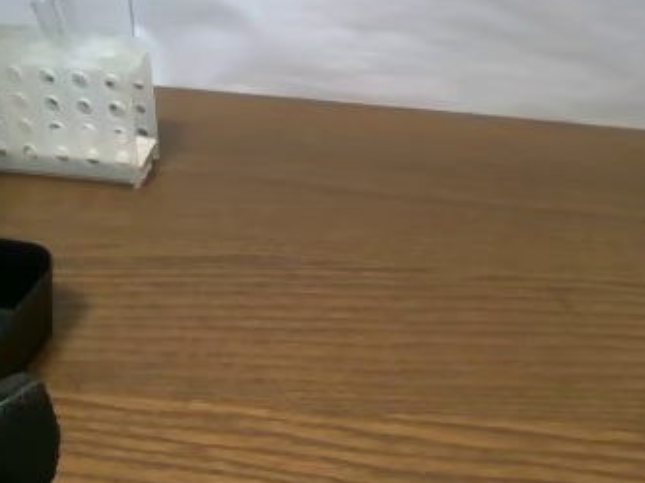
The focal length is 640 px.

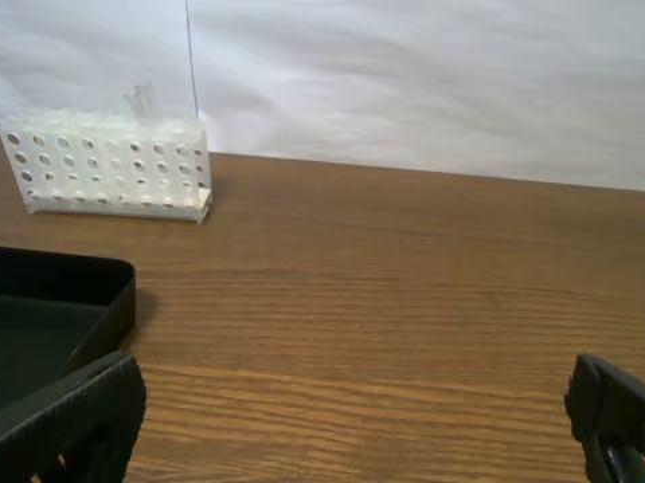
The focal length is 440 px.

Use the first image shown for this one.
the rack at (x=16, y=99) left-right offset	241 mm left.
